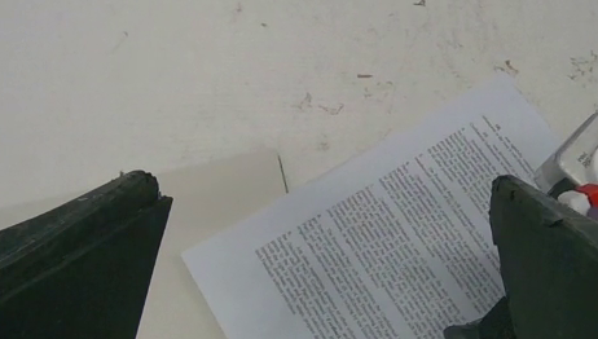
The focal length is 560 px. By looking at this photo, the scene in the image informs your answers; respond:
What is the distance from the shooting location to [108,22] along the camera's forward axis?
48.0 centimetres

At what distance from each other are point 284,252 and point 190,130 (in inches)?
4.79

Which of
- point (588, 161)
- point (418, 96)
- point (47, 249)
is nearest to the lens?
point (47, 249)

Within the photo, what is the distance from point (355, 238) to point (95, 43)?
26.9 centimetres

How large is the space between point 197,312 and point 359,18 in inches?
10.69

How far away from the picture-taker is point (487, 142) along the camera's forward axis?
43.8cm

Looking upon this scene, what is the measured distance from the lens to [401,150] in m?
0.438

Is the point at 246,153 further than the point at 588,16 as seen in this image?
No

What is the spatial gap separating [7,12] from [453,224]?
0.411 meters

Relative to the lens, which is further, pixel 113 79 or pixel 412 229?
pixel 113 79

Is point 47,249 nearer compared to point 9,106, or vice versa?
point 47,249

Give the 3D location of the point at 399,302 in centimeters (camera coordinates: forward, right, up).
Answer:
(40.0, 7.2, -9.3)

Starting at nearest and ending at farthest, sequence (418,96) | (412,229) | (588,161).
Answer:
(588,161) → (412,229) → (418,96)

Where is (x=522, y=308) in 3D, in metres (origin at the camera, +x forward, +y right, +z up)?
(0.123, 0.050, -0.031)

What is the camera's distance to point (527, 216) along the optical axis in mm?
116

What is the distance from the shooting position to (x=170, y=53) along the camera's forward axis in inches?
18.45

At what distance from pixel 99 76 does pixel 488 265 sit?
33.9cm

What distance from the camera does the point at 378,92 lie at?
455 mm

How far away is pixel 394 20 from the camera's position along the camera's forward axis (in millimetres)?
479

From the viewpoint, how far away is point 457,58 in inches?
18.33

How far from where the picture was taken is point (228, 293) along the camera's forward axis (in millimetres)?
403

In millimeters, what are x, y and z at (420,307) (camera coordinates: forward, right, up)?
(399, 86, -97)

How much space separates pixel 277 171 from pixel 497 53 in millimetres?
216
